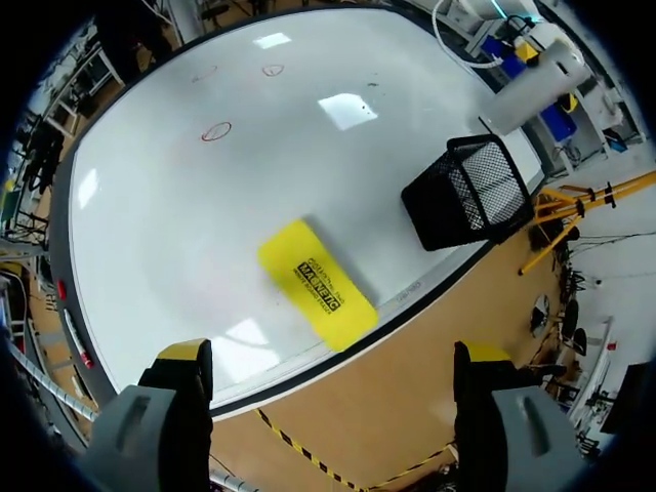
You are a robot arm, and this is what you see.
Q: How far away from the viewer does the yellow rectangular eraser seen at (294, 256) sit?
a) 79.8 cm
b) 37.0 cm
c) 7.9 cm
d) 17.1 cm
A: d) 17.1 cm
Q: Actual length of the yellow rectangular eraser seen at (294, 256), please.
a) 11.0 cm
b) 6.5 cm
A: a) 11.0 cm
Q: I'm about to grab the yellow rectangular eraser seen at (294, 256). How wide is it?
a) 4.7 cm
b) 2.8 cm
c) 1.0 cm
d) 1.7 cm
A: a) 4.7 cm
